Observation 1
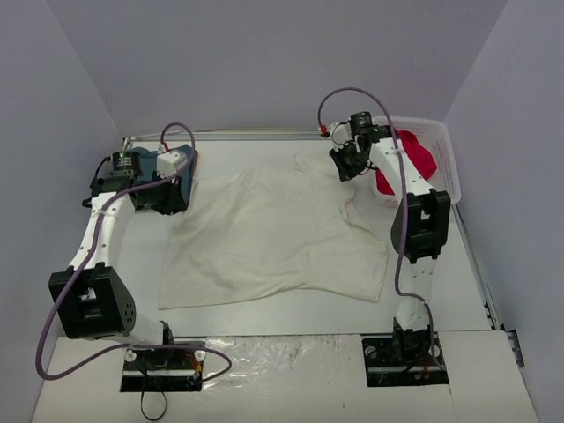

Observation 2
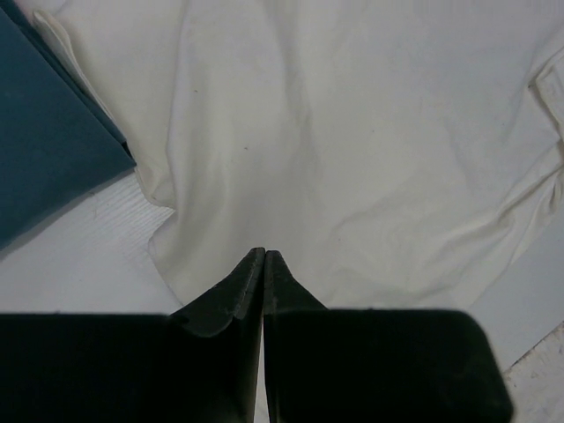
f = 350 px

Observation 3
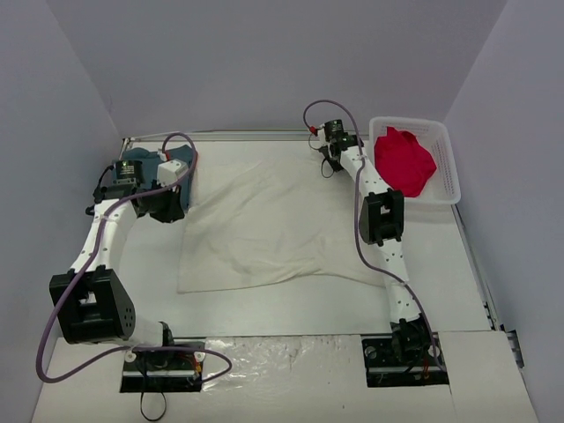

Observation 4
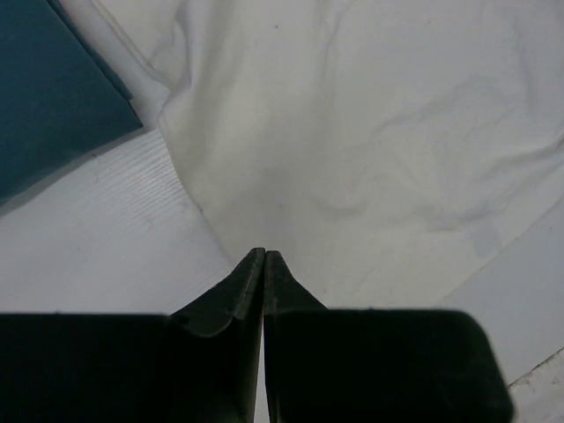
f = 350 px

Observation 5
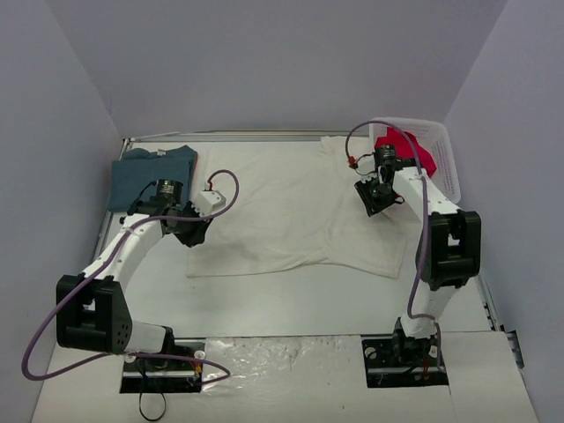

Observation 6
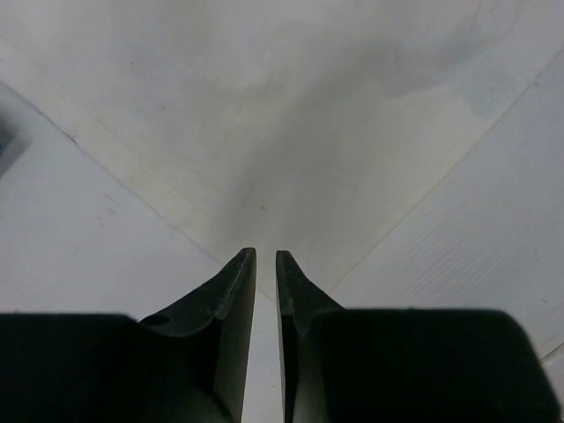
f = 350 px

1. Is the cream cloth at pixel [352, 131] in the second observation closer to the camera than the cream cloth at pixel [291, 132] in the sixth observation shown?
No
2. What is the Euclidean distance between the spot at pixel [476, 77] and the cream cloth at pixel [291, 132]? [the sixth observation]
About 11.5 cm
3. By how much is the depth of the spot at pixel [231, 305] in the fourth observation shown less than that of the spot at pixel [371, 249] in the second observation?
24.2 cm
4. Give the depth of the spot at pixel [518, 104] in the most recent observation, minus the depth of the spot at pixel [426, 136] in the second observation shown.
-11.6 cm
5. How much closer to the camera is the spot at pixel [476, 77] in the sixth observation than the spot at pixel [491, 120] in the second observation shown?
13.1 cm
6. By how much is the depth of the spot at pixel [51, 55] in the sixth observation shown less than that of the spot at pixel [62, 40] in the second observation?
5.5 cm
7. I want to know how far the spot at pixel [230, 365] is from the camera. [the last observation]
About 8.4 cm
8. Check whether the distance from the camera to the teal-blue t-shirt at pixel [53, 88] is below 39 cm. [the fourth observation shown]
Yes
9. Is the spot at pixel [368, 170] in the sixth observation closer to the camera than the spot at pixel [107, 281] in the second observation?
Yes
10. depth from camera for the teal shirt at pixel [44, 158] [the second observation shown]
About 22.8 cm
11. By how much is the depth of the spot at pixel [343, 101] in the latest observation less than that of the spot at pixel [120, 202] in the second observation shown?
7.7 cm
